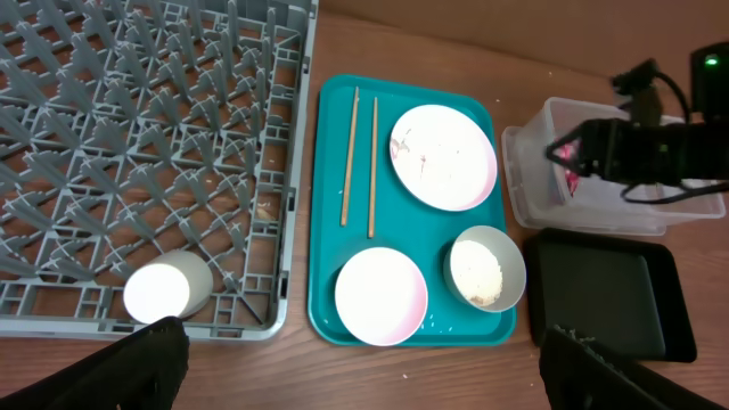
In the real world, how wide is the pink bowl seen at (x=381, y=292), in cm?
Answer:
about 11.8 centimeters
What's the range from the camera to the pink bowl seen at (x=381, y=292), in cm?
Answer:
about 48.2 centimeters
